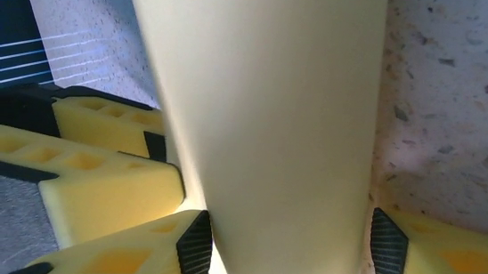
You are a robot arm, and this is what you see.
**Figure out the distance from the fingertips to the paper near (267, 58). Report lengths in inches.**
2.0

